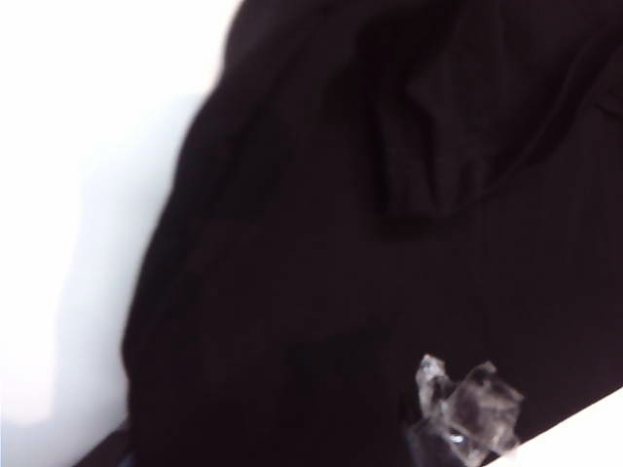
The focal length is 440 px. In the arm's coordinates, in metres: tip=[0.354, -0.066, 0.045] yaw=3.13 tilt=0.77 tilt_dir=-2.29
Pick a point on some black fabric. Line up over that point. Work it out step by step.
Black fabric: pixel (396, 192)
Where the gripper would land: (233, 382)
Offset right in the picture ≈ 0.057 m
Offset up in the picture ≈ 0.057 m
Picture right, in the arm's axes = (cos(yaw), sin(yaw)) = (cos(3.13), sin(3.13)) = (-1.000, 0.012)
Picture up, in the arm's axes = (-sin(yaw), cos(yaw)) = (-0.012, -1.000)
Move = offset right × picture right + offset up × picture up = 0.057 × (-1.000, 0.012) + 0.057 × (-0.012, -1.000) = (-0.058, -0.056) m
Goal = tip + move = (0.354, -0.066) + (-0.058, -0.056) = (0.296, -0.122) m
Length of the move = √((-0.058)² + (-0.056)²) = 0.081 m
Lined up before the move (within 0.02 m)? 0.081 ≥ 0.02, so no
